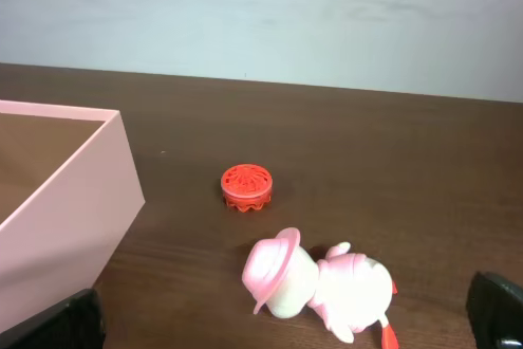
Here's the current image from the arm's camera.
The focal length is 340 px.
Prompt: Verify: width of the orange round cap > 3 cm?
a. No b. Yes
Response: b.

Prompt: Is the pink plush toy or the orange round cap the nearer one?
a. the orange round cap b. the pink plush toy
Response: b.

